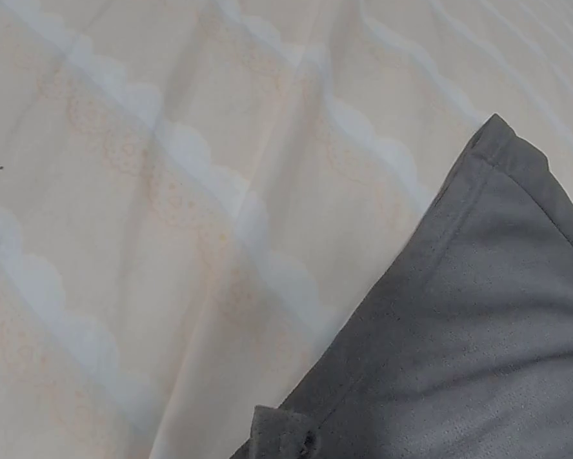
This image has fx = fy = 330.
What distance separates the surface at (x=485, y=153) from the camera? roughly 0.167 m
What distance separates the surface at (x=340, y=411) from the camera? roughly 0.105 m
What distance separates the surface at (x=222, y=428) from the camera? roughly 0.099 m
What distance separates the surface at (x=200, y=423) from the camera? roughly 0.098 m
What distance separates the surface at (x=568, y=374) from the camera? roughly 0.134 m
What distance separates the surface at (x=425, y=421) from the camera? roughly 0.110 m
